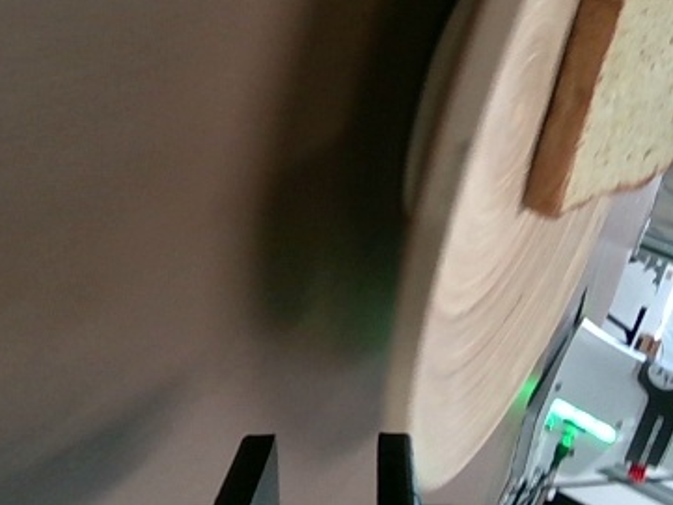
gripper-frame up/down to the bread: Up 11.2 centimeters
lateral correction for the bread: Right
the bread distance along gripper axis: 10.5 centimeters
